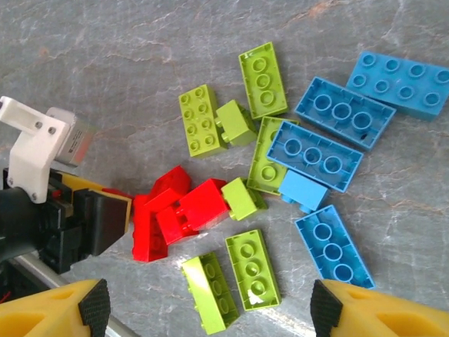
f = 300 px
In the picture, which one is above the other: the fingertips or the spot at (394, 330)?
the fingertips
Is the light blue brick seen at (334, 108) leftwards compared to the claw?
nope
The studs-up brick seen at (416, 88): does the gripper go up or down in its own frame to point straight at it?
up
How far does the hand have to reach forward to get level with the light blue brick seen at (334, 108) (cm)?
approx. 16.0 cm
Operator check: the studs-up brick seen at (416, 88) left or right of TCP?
right
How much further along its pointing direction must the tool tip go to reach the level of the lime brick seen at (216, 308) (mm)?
approx. 109 mm
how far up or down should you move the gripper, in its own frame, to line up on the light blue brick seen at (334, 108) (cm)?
up 2.1 cm
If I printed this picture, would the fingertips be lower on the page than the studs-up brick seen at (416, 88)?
yep
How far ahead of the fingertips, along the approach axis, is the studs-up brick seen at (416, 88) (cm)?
approx. 14.6 cm
